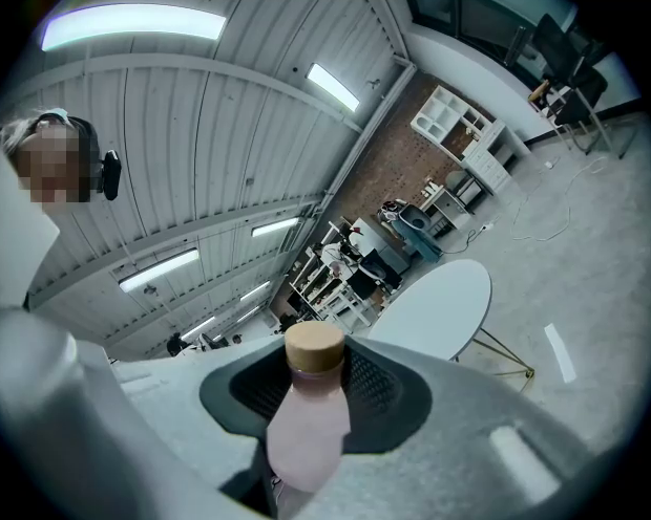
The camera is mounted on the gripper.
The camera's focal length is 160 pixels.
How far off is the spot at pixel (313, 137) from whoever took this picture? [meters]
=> around 2.39m
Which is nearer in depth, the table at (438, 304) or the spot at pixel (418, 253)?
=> the table at (438, 304)
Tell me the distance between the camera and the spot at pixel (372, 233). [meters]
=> around 3.29m
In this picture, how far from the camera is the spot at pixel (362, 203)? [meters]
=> around 3.74m
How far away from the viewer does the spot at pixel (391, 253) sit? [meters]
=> around 3.23m
